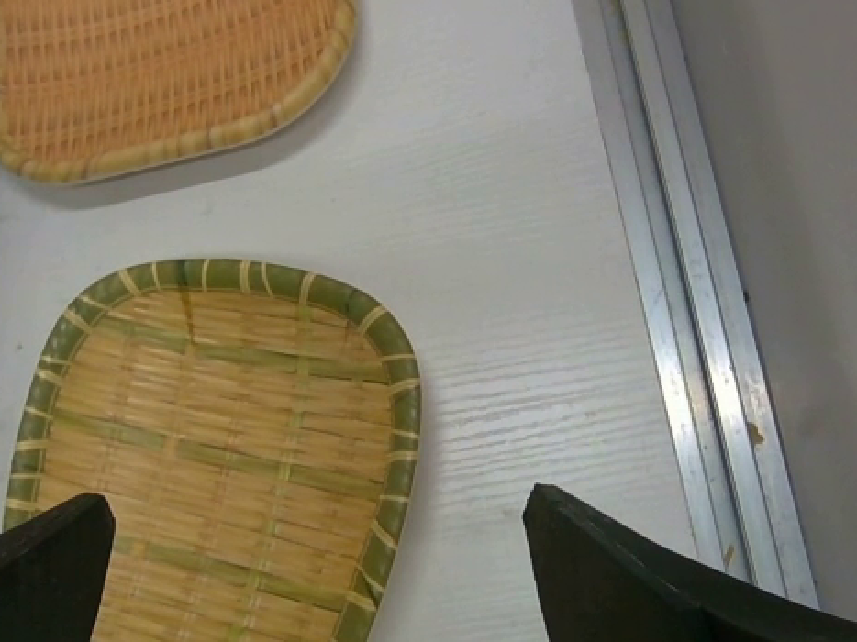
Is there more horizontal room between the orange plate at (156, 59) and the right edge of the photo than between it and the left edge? yes
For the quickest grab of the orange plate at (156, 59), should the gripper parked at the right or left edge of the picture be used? left
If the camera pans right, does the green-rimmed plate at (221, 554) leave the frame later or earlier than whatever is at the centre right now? earlier
